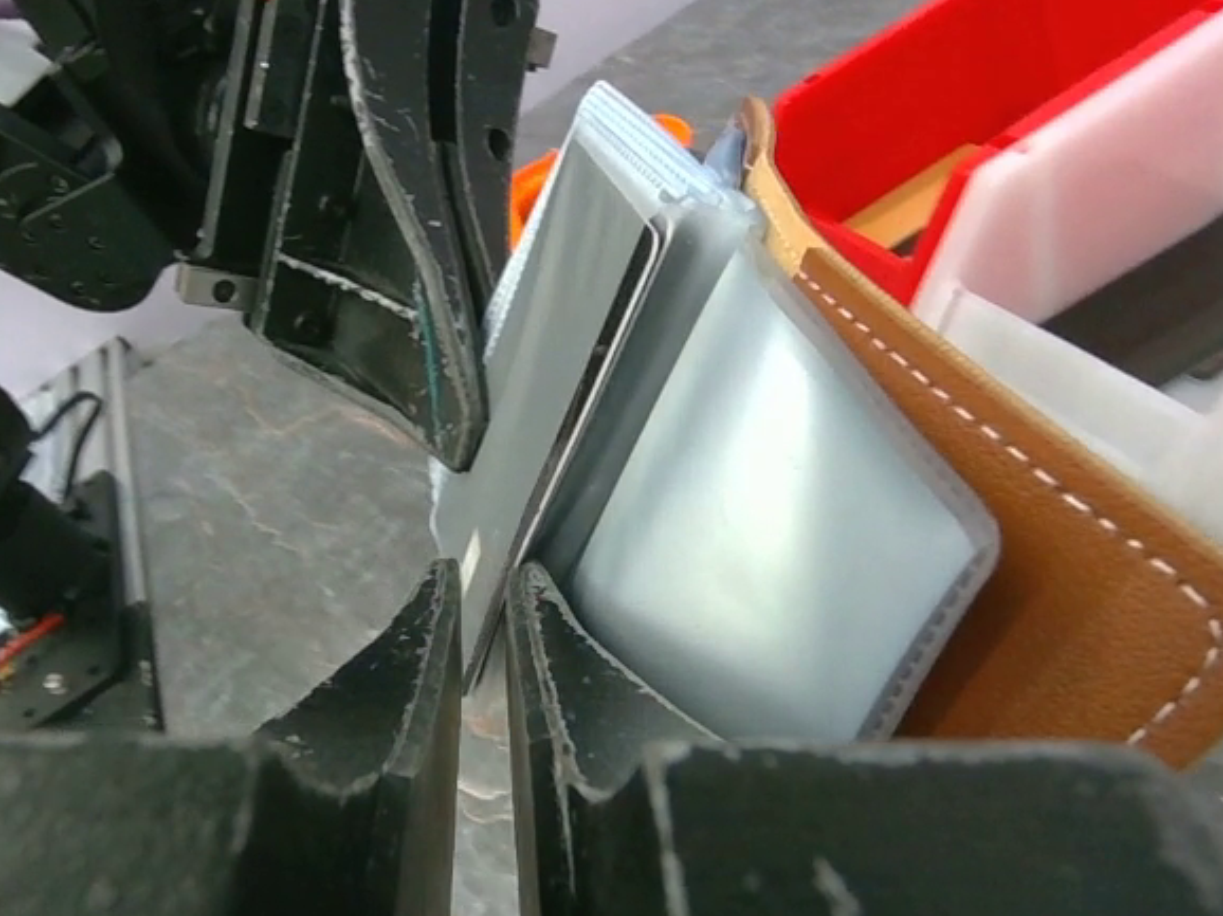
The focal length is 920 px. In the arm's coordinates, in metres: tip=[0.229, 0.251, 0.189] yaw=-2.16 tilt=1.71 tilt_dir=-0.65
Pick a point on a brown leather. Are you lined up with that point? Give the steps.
Brown leather: at (1126, 639)
Where the gripper would land, going straight down: (503, 607)
Gap right in the picture ≈ 0.077 m
Gap up in the picture ≈ -0.043 m
Picture right, in the arm's axes = (cos(yaw), sin(yaw)) = (cos(-2.16), sin(-2.16)) = (-0.556, -0.831)
Picture up, in the arm's axes = (-sin(yaw), cos(yaw)) = (0.831, -0.556)
Move = gap right × picture right + gap up × picture up = 0.077 × (-0.556, -0.831) + (-0.043) × (0.831, -0.556) = (-0.079, -0.040) m
Target = tip + move = (0.229, 0.251) + (-0.079, -0.040) = (0.150, 0.211) m
Length of the move = √((-0.079)² + (-0.040)²) = 0.089 m
Lined up (within 0.02 m)? 0.089 ≥ 0.02, so no
